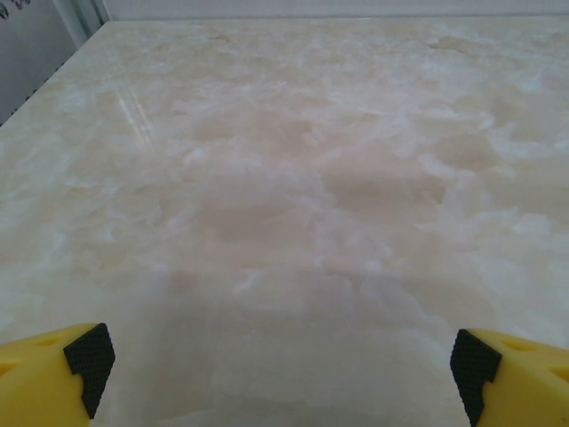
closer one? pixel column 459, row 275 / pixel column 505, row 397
pixel column 505, row 397

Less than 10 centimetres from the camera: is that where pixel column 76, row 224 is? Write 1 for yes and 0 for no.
0

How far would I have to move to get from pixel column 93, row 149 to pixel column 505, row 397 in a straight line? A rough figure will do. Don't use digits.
twenty-seven centimetres

